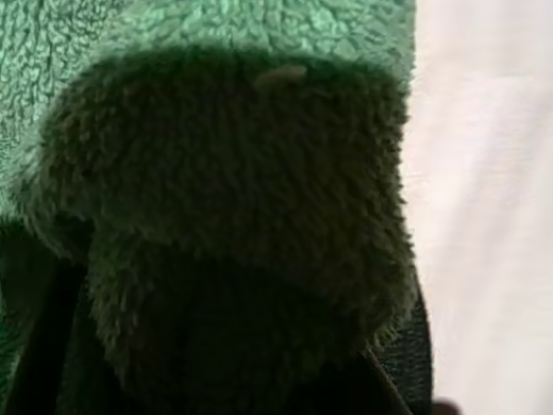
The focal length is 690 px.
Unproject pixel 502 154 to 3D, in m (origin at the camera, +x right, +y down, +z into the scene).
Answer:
(0.048, -0.011, 0.166)

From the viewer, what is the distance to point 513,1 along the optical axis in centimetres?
16.8

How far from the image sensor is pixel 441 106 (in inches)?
6.44

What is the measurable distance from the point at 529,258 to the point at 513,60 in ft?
0.144

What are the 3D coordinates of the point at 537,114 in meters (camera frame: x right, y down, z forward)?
(0.056, -0.020, 0.168)

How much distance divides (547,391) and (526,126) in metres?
0.060

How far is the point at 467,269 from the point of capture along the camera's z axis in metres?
0.164

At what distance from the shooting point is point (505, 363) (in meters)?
0.166

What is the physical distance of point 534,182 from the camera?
16.8 cm

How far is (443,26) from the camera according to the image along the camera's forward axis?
16.4cm

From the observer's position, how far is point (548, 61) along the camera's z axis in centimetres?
16.9

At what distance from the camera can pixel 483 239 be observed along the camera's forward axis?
0.165 metres

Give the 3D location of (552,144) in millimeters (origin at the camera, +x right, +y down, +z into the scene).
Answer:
(59, -14, 169)

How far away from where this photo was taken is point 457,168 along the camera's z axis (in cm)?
16.4

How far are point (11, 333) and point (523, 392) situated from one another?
0.115 meters
